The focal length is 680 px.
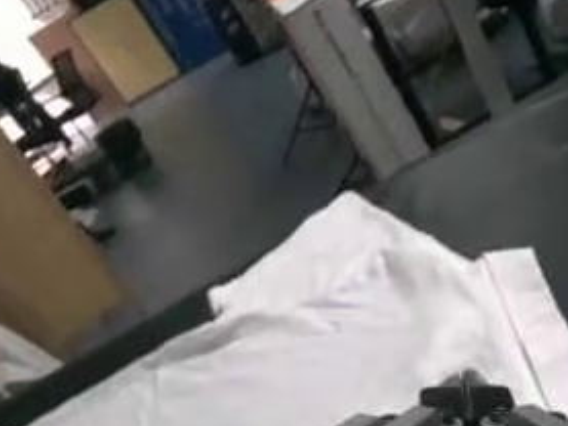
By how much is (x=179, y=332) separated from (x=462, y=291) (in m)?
0.288

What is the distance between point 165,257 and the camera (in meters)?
3.442

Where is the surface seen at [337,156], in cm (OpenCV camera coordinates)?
(26.0, -26.7, 323.3)

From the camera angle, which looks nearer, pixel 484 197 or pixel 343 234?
pixel 484 197

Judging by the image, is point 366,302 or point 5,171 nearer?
point 366,302

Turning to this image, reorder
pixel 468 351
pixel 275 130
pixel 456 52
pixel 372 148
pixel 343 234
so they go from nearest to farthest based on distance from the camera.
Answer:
1. pixel 468 351
2. pixel 343 234
3. pixel 372 148
4. pixel 456 52
5. pixel 275 130

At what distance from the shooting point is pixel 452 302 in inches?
16.66

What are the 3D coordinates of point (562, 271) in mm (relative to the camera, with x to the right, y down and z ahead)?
(170, 36, 389)

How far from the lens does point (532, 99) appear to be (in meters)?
0.604

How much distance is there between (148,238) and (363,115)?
103.76 inches

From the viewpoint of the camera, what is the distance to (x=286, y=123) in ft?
13.711

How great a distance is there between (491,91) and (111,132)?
4.203 m

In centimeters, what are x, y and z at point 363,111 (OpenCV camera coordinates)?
(15.8, -19.8, 132.5)

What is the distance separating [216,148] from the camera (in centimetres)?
459.1

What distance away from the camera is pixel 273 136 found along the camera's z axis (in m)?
4.113

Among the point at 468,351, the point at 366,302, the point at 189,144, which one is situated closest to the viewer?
the point at 468,351

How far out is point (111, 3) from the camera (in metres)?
7.119

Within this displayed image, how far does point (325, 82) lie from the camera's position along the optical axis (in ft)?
4.276

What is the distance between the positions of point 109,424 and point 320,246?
21.7cm

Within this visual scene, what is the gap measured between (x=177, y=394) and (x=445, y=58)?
3159 mm

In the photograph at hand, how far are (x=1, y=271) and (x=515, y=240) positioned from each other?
220.6cm

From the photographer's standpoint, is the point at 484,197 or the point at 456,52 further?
the point at 456,52

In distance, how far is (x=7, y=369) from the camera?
4.478 feet
